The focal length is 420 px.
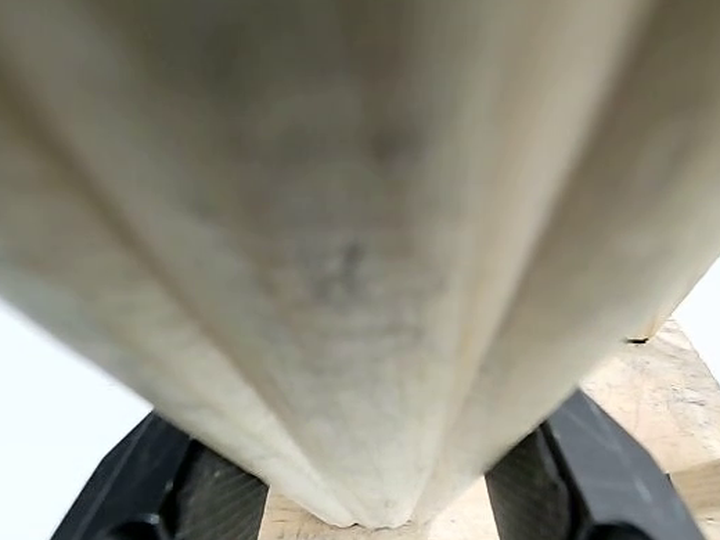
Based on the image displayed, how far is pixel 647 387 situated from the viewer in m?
0.161

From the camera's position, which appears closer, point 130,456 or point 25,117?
point 25,117

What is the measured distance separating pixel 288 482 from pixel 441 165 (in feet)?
0.207

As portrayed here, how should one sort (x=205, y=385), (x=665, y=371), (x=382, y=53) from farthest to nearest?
(x=665, y=371) → (x=205, y=385) → (x=382, y=53)

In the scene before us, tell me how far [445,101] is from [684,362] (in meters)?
0.203

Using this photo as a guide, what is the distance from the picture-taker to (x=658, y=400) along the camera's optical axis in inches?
6.15

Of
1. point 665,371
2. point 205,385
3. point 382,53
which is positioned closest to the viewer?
point 382,53

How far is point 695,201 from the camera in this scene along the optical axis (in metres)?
0.037

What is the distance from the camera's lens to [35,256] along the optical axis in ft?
0.135

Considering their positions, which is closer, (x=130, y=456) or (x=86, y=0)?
(x=86, y=0)

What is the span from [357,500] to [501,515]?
0.026 metres

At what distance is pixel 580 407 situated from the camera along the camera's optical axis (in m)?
0.063

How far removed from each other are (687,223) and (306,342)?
39 millimetres

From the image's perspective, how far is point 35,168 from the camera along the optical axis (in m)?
0.038

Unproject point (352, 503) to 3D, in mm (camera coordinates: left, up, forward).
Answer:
(1, -45, 78)

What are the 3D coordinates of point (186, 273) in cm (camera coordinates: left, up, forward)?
(1.7, 0.0, 4.3)

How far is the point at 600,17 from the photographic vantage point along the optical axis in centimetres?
3.0

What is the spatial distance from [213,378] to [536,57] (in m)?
0.047

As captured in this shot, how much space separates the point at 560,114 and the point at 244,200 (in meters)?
0.027

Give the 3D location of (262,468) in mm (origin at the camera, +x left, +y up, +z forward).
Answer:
(16, -33, 68)

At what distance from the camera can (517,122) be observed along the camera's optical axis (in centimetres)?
3.4

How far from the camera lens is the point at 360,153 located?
3.4 centimetres
